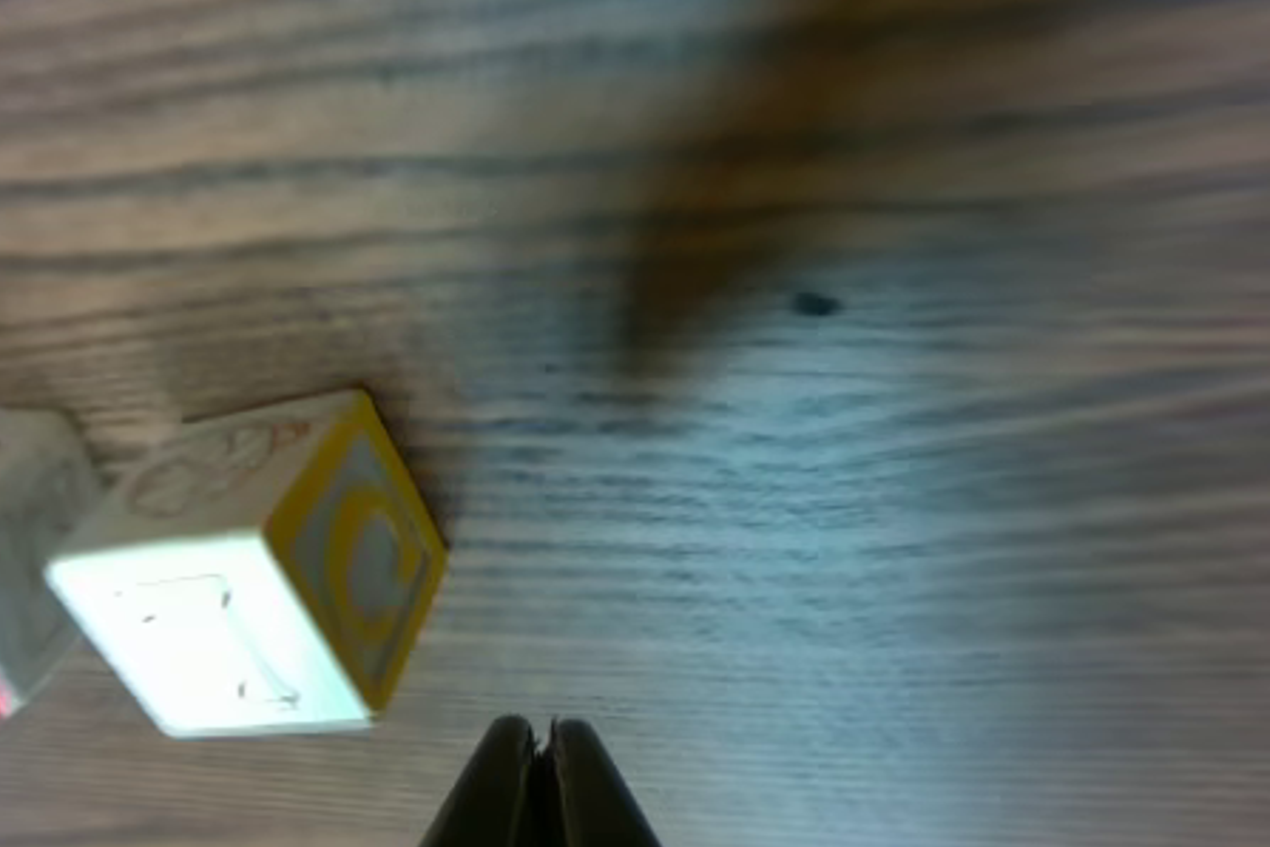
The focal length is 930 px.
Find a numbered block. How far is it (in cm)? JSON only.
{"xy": [245, 575], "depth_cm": 9.6}
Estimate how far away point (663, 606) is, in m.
0.126
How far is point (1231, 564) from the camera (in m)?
0.104
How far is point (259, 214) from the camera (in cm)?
10.6
